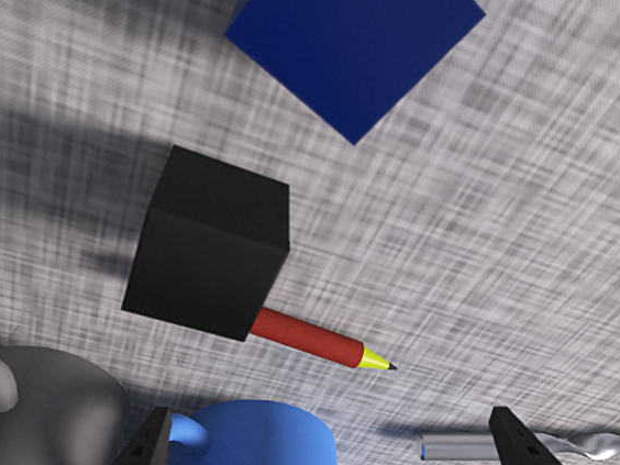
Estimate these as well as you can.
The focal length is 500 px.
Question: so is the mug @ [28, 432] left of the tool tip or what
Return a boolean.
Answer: True

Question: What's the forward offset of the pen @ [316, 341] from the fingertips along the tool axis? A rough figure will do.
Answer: Roughly 4 cm.

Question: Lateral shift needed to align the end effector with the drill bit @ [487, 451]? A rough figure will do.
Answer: Right by 8 cm.

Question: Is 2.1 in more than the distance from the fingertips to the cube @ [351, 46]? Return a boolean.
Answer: False

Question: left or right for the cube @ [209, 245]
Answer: Left.

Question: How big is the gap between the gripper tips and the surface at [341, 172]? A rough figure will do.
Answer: Roughly 7 cm.

